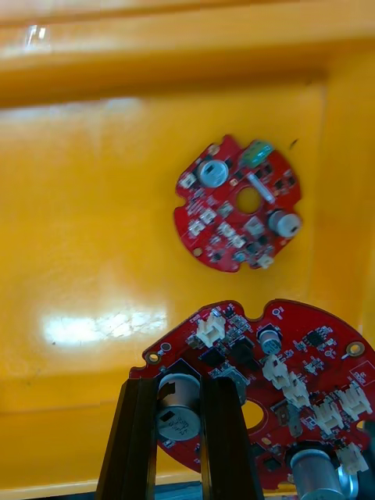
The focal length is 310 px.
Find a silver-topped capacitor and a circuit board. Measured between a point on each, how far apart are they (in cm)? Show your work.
Silver-topped capacitor: at (281, 223), depth ≈ 20.2 cm
Circuit board: at (211, 223), depth ≈ 20.8 cm
Difference across the image ≈ 4.6 cm
Depth difference = 20.8 - 20.2 = 0.6 cm
Straight-line distance = √(difference across the image² + depth difference²) = √(4.6² + 0.6²) = 4.6 cm
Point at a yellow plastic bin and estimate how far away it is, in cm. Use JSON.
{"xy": [95, 130], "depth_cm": 19.5}
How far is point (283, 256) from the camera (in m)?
0.238
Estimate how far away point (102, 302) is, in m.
0.246
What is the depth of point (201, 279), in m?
0.242
